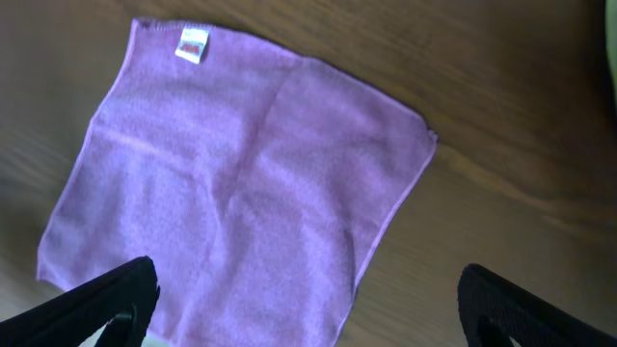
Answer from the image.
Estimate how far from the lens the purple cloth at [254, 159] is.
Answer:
~11.0 inches
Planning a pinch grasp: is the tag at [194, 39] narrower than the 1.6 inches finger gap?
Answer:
yes
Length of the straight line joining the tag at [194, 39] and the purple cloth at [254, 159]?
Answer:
~4.6 inches
